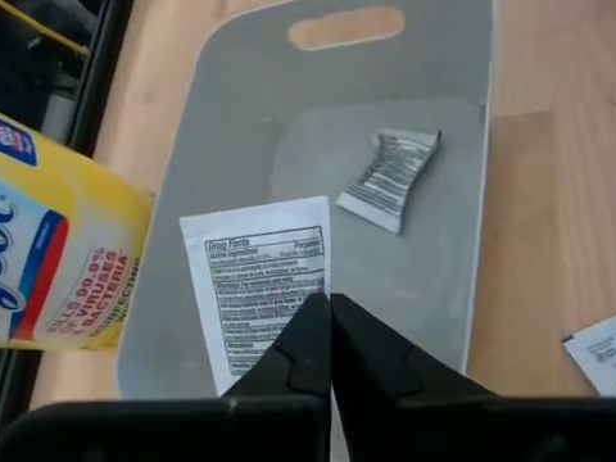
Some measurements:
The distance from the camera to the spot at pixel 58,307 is 7 in.
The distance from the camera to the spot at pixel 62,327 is 8 in.
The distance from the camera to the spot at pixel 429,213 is 8 in.
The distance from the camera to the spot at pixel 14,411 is 12 in.
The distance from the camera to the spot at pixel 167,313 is 7 in.
